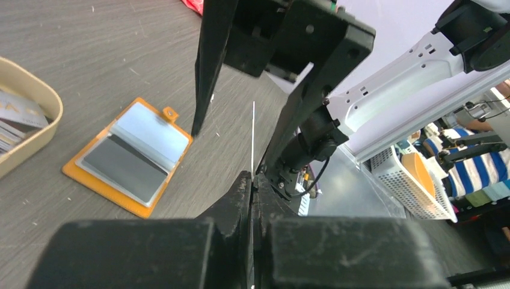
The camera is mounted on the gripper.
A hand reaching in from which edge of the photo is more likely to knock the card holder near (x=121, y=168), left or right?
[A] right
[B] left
B

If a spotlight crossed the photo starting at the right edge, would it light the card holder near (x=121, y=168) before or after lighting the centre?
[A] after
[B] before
A

